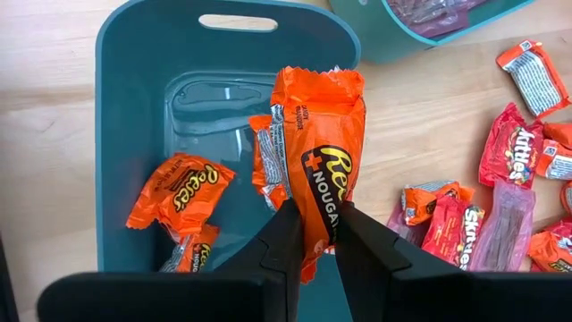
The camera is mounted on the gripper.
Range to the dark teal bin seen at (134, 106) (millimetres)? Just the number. 180
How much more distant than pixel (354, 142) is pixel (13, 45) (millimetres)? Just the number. 114
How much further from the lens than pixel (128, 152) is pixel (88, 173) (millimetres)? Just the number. 41
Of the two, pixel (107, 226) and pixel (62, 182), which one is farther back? pixel (62, 182)
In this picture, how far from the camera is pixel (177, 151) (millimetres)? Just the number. 222
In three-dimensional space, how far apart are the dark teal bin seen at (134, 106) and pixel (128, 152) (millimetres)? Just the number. 30
